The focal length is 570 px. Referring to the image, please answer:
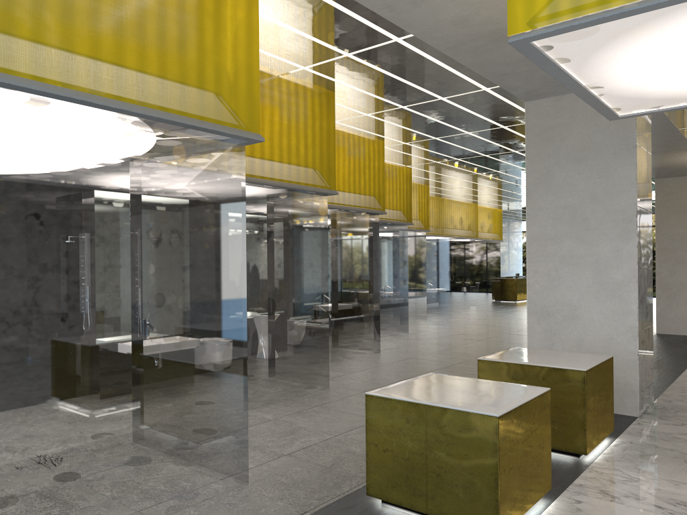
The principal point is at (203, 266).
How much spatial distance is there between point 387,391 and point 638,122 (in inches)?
280

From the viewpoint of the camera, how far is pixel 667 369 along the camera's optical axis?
43.4 ft

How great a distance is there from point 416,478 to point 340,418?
12.1 ft

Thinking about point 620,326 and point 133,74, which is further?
point 620,326

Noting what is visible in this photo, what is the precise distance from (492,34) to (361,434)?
5.64m

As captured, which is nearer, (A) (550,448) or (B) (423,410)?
(B) (423,410)

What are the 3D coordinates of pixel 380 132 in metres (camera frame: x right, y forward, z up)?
(4.58, 14.90, 3.48)

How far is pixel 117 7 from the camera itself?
5.10 metres

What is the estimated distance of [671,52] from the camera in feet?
15.1

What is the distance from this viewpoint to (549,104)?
1001cm

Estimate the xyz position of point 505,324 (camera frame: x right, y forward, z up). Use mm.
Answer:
(12192, 23198, -2351)

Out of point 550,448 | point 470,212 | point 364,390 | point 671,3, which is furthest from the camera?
point 470,212

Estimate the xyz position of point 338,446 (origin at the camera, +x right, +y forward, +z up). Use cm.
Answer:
(181, 776, -244)

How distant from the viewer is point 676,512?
5.63 metres

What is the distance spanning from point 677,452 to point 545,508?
316 cm

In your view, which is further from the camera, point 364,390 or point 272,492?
point 364,390

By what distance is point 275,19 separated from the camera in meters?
8.13

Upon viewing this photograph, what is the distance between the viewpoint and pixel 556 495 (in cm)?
606

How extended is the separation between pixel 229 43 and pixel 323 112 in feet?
17.8

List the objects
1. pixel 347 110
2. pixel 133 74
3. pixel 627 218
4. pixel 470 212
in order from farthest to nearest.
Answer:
pixel 470 212, pixel 347 110, pixel 627 218, pixel 133 74

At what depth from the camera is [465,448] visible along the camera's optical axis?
16.9ft

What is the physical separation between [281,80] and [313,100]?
3.27 feet

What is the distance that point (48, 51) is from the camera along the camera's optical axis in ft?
15.2
